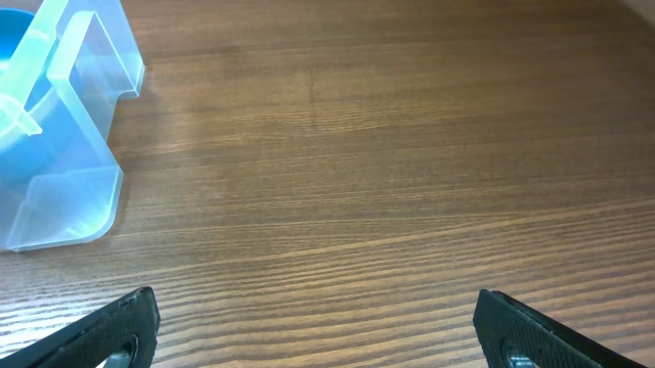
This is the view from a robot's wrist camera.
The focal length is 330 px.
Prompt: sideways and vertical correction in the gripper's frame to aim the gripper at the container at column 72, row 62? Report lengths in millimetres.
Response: left: 180 mm, up: 52 mm

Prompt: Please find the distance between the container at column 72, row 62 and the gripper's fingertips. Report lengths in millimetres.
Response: 255 mm

